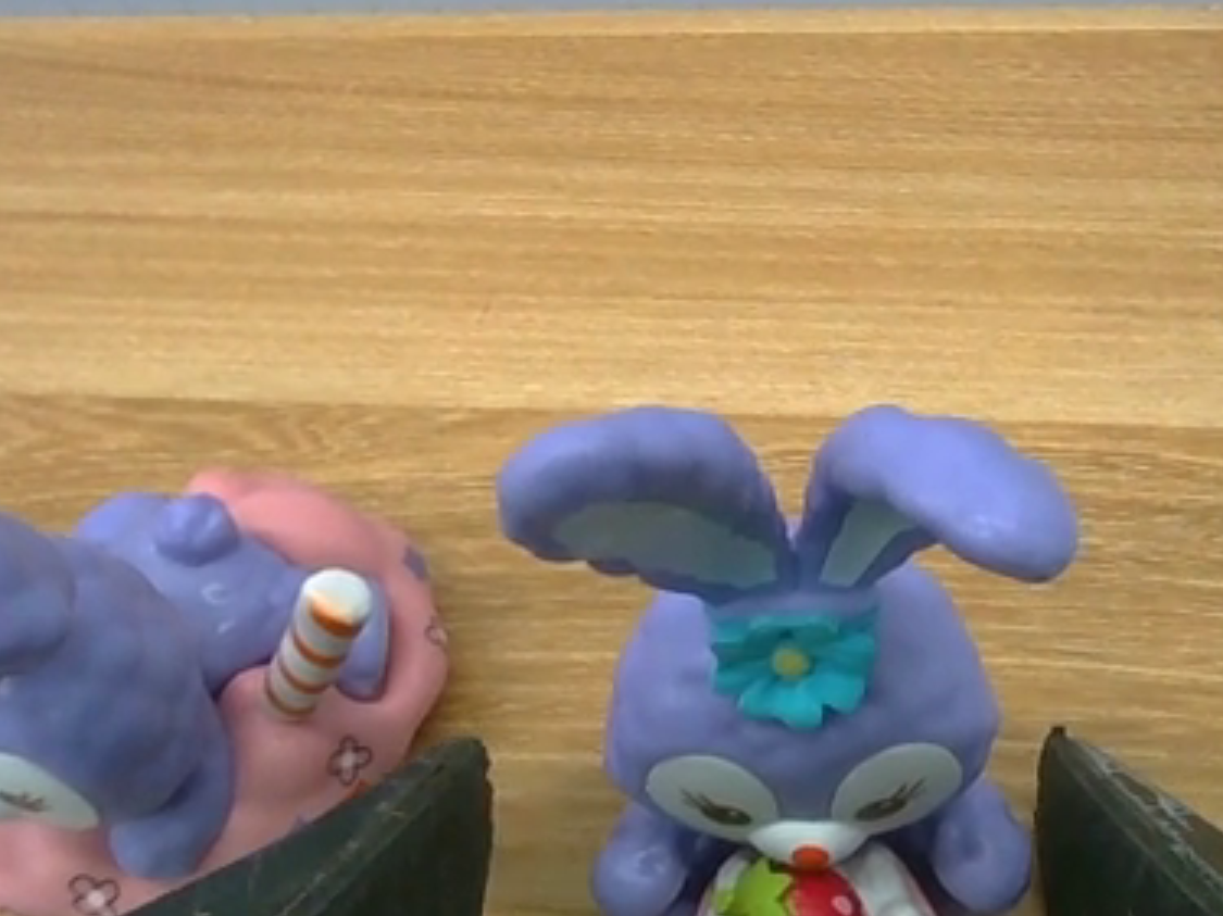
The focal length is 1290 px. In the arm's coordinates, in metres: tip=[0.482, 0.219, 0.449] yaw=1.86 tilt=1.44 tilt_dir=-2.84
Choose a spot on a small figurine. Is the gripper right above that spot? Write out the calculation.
Small figurine: at (813, 832)
Going straight down, the gripper lands at: (757, 764)
Offset right in the image ≈ 0.007 m
Offset up in the image ≈ -0.019 m
Image right, in the arm's axes = (cos(yaw), sin(yaw)) = (cos(1.86), sin(1.86)) = (-0.285, 0.958)
Image up, in the arm's axes = (-sin(yaw), cos(yaw)) = (-0.958, -0.285)
Move = offset right × image right + offset up × image up = 0.007 × (-0.285, 0.958) + (-0.019) × (-0.958, -0.285) = (0.016, 0.012) m
New position = tip + move = (0.482, 0.219) + (0.016, 0.012) = (0.498, 0.231) m
Length of the move = √(0.016² + 0.012²) = 0.02000 m
Lined up (within 0.02 m)? 0.02000 ≥ 0.02, so no
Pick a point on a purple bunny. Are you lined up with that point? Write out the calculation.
Purple bunny: at (44, 679)
Going straight down, the gripper lands at: (757, 764)
Offset right in the image ≈ -0.059 m
Offset up in the image ≈ -0.010 m (measured parallel to the ground, though from here the point appears above the landing spot)
Image right, in the arm's axes = (cos(yaw), sin(yaw)) = (cos(1.86), sin(1.86)) = (-0.285, 0.958)
Image up, in the arm's axes = (-sin(yaw), cos(yaw)) = (-0.958, -0.285)
Move = offset right × image right + offset up × image up = -0.059 × (-0.285, 0.958) + (-0.010) × (-0.958, -0.285) = (0.026, -0.054) m
New position = tip + move = (0.482, 0.219) + (0.026, -0.054) = (0.508, 0.165) m
Length of the move = √(0.026² + (-0.054)²) = 0.060 m
Lined up (within 0.02 m)? 0.060 ≥ 0.02, so no
